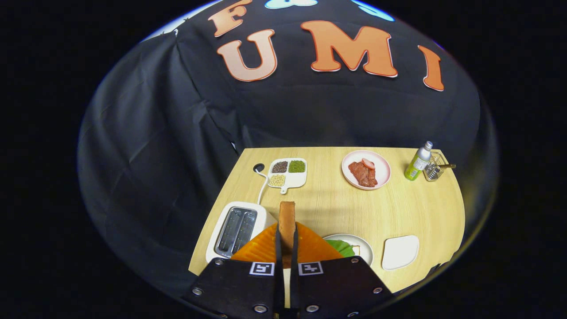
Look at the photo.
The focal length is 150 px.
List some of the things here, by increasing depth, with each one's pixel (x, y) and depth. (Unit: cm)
white plate: [366, 251]; 30.3 cm
white toaster: [238, 223]; 31.9 cm
green lettuce leaf: [344, 248]; 32.3 cm
red meat slice: [365, 176]; 50.0 cm
white plate: [383, 170]; 53.0 cm
white divided tray: [293, 180]; 57.8 cm

